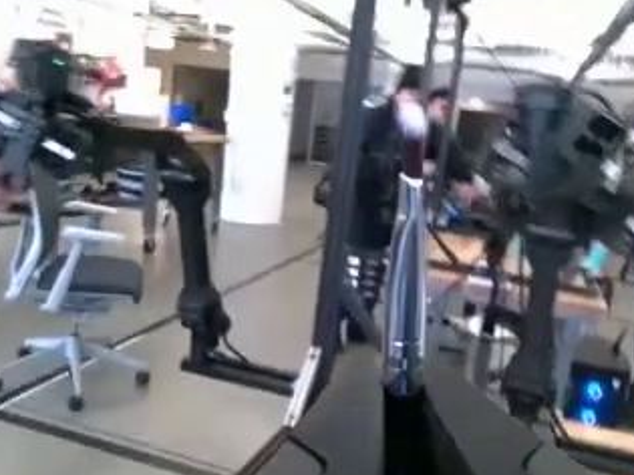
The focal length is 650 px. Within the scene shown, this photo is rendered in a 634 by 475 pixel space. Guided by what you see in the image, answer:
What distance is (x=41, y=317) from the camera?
12.245ft

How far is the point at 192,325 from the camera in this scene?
124.7 centimetres

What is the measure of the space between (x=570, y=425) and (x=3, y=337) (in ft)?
10.11

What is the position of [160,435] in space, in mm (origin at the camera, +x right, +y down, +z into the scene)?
(-637, 807, 2637)

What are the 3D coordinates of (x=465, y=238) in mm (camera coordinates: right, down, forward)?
(628, 6, 2742)

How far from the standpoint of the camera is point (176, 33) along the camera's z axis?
5.82m

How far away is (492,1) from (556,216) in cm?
517.8

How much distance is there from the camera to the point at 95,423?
2.67 metres

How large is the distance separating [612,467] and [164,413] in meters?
2.17

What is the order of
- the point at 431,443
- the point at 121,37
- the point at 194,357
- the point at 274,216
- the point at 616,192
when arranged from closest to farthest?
the point at 431,443 < the point at 616,192 < the point at 194,357 < the point at 121,37 < the point at 274,216

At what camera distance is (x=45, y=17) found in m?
5.44

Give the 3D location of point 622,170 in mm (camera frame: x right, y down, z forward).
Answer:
(282, -62, 595)

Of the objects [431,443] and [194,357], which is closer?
[431,443]

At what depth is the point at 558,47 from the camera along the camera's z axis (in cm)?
524.4

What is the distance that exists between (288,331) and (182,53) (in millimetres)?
3073

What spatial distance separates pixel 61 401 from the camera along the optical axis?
282.9cm

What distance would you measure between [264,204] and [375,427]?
615.5 cm

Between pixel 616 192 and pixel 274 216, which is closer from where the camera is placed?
pixel 616 192

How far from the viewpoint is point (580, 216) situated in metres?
0.58

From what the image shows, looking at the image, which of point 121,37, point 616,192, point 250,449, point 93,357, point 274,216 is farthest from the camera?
point 274,216

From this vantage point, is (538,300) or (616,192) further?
(538,300)

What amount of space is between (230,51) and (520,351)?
17.401 feet

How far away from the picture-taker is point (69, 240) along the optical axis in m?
2.73
